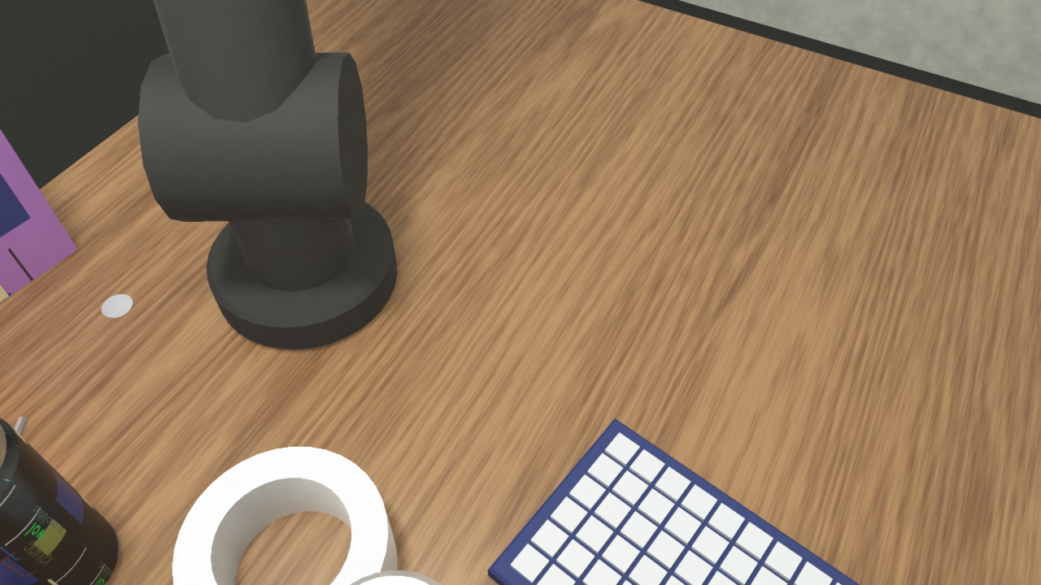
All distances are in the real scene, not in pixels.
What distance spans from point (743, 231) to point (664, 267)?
8.0 centimetres

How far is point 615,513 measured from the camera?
477mm

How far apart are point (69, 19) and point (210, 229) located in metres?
2.127

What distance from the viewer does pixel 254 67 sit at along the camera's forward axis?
1.410 ft

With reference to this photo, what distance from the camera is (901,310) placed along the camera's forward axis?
1.960 ft

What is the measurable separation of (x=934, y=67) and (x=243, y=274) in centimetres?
219.6

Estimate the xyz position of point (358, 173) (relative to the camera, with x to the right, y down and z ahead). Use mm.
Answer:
(-106, -78, 513)

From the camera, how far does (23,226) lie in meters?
0.578

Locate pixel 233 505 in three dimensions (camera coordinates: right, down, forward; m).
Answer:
(-0.163, 0.121, 0.445)

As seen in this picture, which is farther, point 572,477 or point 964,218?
point 964,218

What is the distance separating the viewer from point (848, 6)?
2.185 m

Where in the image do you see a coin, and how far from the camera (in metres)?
(117, 306), 0.589 metres

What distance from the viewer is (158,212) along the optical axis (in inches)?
25.71

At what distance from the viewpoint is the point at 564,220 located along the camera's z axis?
2.140 ft

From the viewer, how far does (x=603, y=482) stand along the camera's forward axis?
1.606ft

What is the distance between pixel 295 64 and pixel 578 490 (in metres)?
0.302

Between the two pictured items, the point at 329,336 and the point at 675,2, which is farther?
the point at 675,2

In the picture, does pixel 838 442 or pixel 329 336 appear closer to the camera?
pixel 838 442
